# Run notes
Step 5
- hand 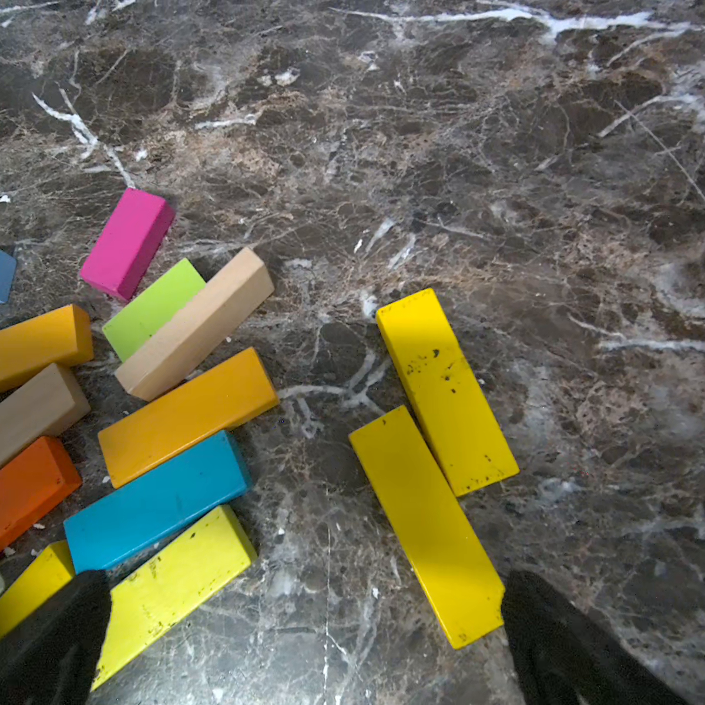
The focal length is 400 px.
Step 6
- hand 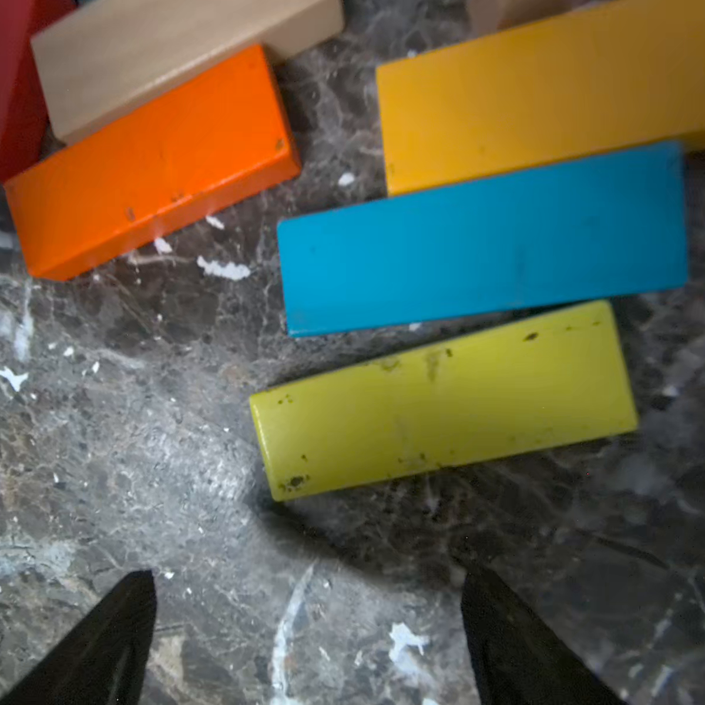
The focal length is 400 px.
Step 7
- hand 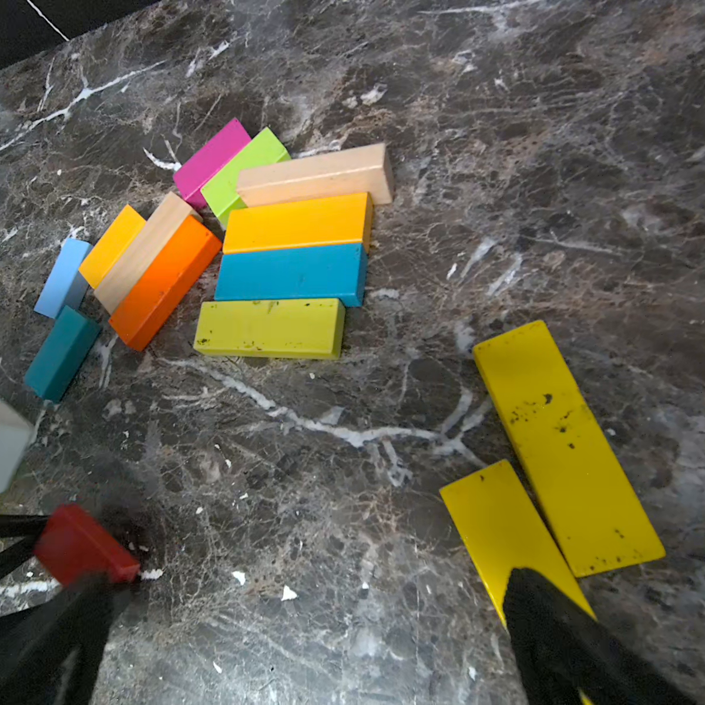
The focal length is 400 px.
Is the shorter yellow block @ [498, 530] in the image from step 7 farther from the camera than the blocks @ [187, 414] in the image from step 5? no
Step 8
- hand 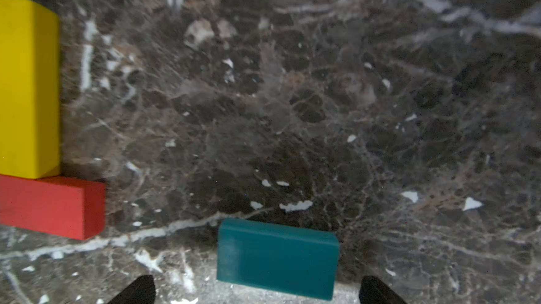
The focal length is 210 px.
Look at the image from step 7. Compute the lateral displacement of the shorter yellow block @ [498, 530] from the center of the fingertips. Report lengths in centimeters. right: 7.6 centimeters
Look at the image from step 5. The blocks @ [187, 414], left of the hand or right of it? left
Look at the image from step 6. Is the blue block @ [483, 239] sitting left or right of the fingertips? right
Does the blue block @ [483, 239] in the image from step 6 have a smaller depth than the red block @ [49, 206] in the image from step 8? yes
